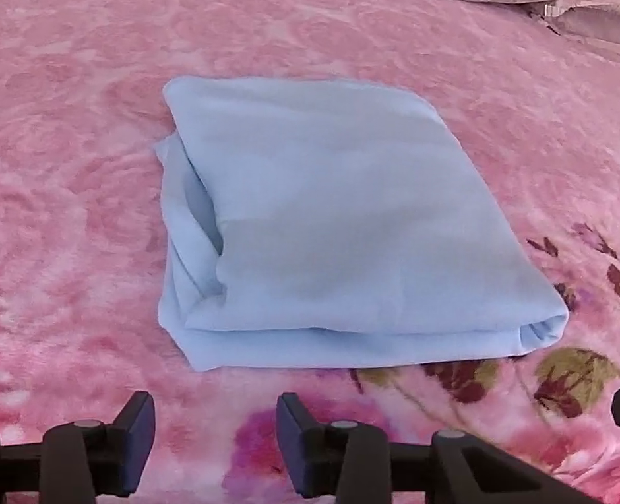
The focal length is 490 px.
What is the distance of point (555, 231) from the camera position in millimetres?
376

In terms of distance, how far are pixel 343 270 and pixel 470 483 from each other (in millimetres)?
192

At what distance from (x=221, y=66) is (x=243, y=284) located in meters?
0.316

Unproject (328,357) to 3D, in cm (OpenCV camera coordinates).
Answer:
(1.0, 5.4, 25.5)

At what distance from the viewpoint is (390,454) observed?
9.1 cm

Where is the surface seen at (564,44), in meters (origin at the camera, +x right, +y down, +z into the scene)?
(0.530, -0.422, 0.846)

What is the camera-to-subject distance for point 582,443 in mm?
256

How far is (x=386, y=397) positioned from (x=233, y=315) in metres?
0.092

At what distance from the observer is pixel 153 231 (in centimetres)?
30.1

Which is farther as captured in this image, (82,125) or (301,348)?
(82,125)

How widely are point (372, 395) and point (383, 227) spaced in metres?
0.103

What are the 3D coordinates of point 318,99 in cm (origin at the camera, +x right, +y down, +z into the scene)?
(1.0, -12.6, 39.7)

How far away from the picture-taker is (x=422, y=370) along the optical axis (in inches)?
10.56

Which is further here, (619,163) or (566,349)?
(619,163)

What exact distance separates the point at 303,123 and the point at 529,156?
250 mm

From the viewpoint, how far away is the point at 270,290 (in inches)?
9.73

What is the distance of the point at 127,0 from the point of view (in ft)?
1.944

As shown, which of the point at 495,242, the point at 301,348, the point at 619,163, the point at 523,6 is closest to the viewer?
the point at 301,348

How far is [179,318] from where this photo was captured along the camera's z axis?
0.245 meters

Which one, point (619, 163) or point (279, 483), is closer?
point (279, 483)

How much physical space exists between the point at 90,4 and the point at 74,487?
68.3 centimetres

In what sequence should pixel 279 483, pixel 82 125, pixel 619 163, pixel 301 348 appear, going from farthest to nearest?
pixel 619 163, pixel 82 125, pixel 301 348, pixel 279 483

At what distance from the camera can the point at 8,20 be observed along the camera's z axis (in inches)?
20.69
